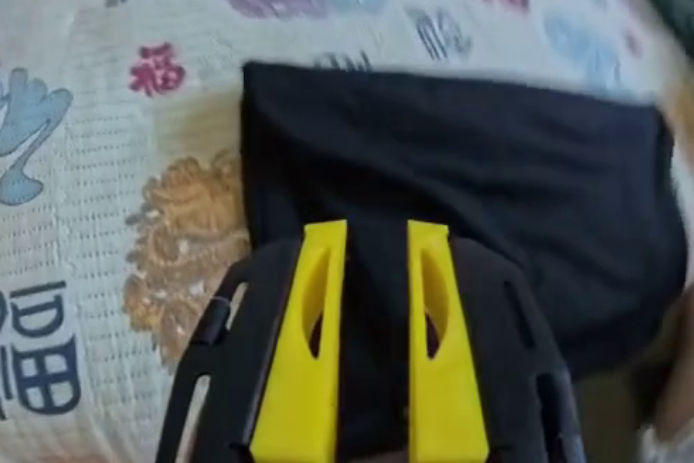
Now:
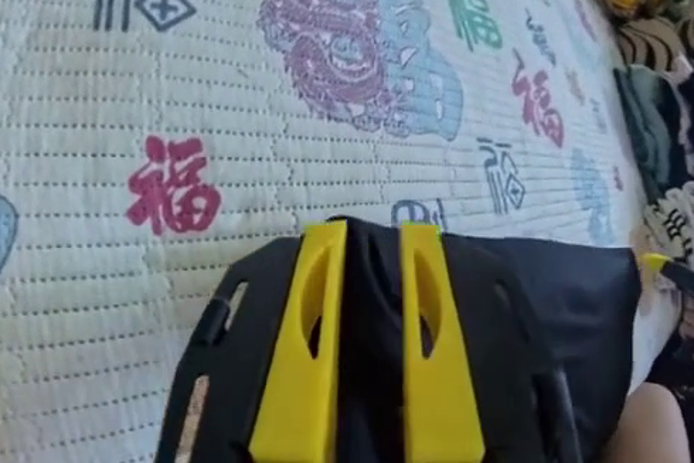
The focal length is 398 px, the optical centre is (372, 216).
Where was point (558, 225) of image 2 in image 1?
[527, 71]
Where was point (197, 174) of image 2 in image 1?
[170, 61]
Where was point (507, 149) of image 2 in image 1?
[447, 15]
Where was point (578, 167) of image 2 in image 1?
[558, 29]
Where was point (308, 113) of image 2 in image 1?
[241, 16]
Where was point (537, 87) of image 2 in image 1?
out of view
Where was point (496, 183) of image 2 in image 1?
[432, 38]
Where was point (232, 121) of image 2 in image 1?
[189, 30]
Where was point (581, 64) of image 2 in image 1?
out of view
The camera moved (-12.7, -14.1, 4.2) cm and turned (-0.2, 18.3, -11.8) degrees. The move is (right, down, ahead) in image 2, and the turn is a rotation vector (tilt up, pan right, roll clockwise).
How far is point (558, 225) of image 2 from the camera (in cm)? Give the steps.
Same point in image 1: (527, 71)
Lens distortion: too large to triangulate
Depth ≈ 38.4 cm
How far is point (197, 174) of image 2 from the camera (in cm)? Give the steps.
Same point in image 1: (170, 61)
Lens distortion: too large to triangulate
Depth ≈ 17.3 cm
